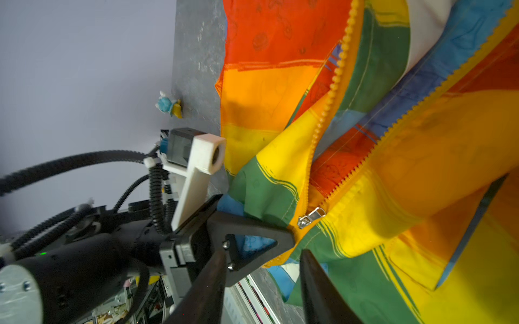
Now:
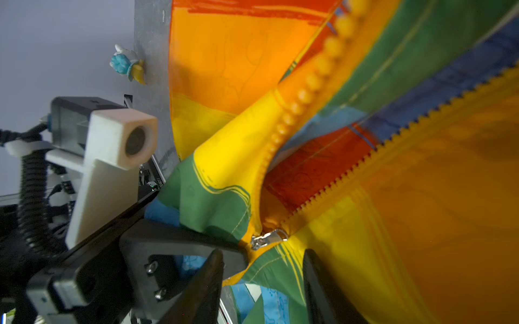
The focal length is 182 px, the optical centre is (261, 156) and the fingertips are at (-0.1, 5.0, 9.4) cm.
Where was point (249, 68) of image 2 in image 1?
[277, 98]
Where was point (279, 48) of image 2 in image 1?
[296, 83]
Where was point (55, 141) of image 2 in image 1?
[168, 157]
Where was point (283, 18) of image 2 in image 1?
[298, 66]
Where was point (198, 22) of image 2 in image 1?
[243, 76]
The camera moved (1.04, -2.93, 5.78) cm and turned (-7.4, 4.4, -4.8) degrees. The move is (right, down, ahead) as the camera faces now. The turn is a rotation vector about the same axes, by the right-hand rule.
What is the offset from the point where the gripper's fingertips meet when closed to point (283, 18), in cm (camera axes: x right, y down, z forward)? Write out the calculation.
In image 1: (298, 66)
Lens distortion: small, but non-square pixels can throw off triangulation
Estimated depth: about 7.5 cm
Right of the camera: about 0.9 cm
Down from the camera: about -5.3 cm
From the fingertips = (right, down, depth) - fingertips = (0.9, -5.3, 7.5) - (-0.1, 5.0, 9.4) = (1.0, -10.3, -1.9) cm
Between the fingers? no
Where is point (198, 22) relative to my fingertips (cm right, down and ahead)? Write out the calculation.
In image 1: (243, 76)
Lens distortion: small
With the camera's turn undone = (243, 76) rotated by (7.4, -4.4, 4.8) degrees = (235, 43)
Parallax in x = 235 - 198 = 37 px
Pixels from centre = 235 - 261 = -26 px
Depth = (focal length * move right - pixels from centre * move ahead) / parallax = (182 * 1.04 - (-26) * 5.78) / 37 = (189.28 - (-150.28)) / 37 = 339.56 / 37 = 9.2 cm
Right of the camera: about -3.2 cm
Down from the camera: about -6.3 cm
From the fingertips = (right, down, depth) - fingertips = (-3.2, -6.3, 9.2) - (-0.1, 5.0, 9.4) = (-3.1, -11.3, -0.2) cm
Between the fingers? no
